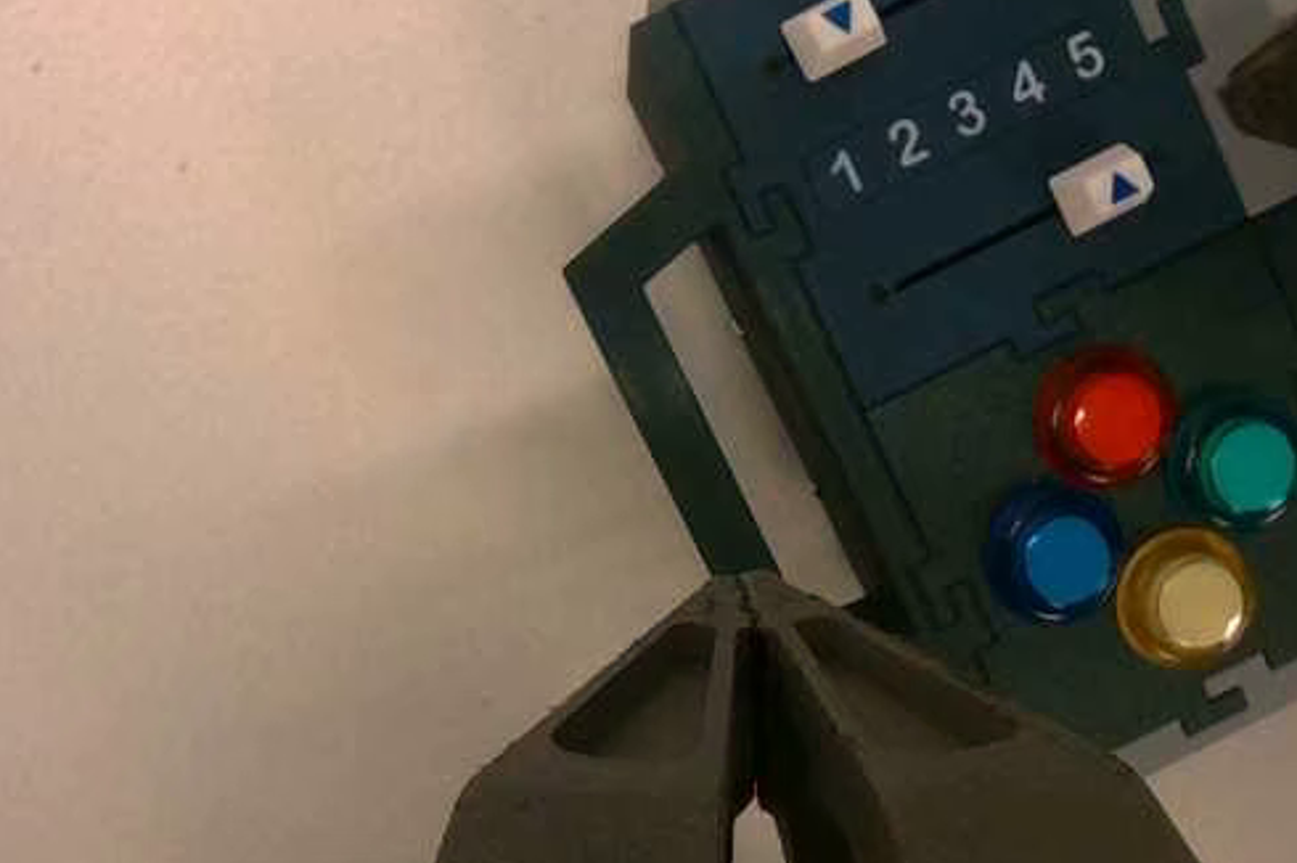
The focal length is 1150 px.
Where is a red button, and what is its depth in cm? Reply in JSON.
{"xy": [1105, 414], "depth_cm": 25.3}
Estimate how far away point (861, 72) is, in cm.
25.2
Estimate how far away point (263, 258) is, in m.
0.334
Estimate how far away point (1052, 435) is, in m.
0.257
